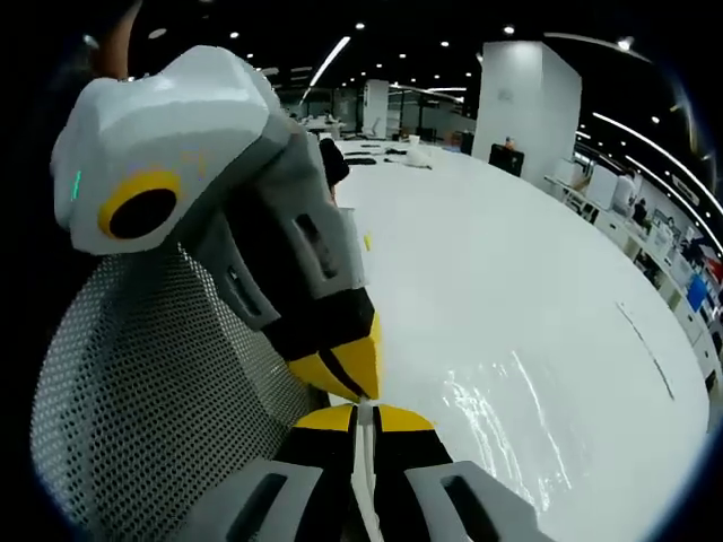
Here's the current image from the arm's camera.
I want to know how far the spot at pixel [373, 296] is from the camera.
It's roughly 27.0 centimetres from the lens.
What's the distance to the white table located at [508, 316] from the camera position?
Depth: 25.5 centimetres.
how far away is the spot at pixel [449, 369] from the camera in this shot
Approximately 20.2 centimetres.
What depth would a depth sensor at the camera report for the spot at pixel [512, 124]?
Roughly 167.2 centimetres.
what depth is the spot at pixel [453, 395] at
Approximately 18.2 centimetres.
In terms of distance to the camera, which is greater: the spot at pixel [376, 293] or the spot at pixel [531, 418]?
The spot at pixel [376, 293].
